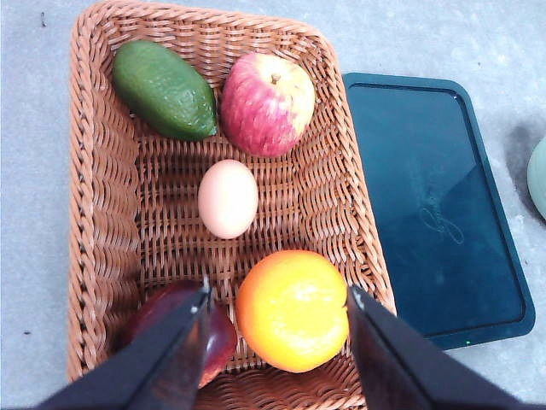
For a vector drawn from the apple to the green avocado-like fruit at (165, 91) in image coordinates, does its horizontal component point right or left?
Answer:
Left.
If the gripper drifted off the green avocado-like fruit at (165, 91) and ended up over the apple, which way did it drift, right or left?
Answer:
Right.
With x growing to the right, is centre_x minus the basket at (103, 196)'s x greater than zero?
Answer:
Yes.
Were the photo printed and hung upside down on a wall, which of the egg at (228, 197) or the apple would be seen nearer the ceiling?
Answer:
The egg.
